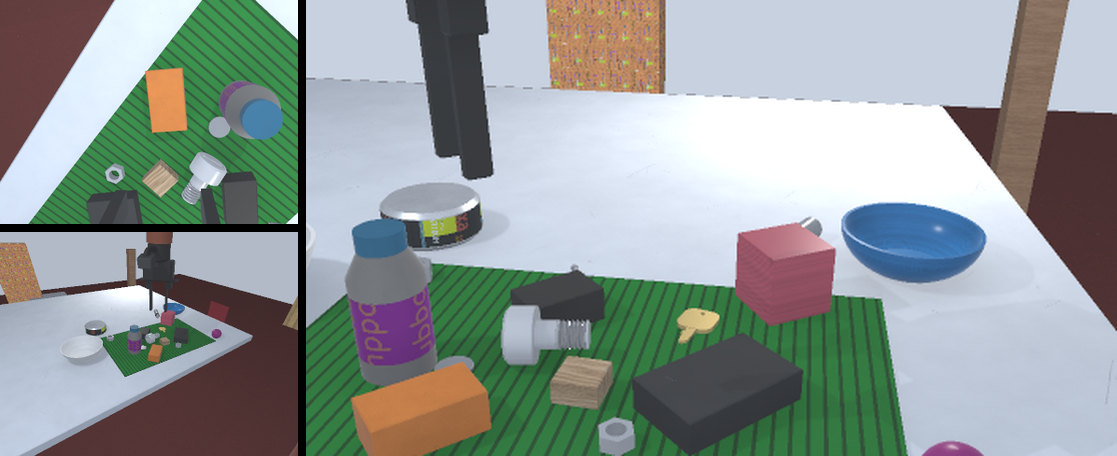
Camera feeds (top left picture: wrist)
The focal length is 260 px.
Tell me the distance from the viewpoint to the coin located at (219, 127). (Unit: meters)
0.286 meters
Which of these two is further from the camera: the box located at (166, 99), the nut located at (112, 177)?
the nut
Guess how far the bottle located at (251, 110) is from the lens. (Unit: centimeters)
18.5 centimeters
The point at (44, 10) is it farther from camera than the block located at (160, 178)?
yes
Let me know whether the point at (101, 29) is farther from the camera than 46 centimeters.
no
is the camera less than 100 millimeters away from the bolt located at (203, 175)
no
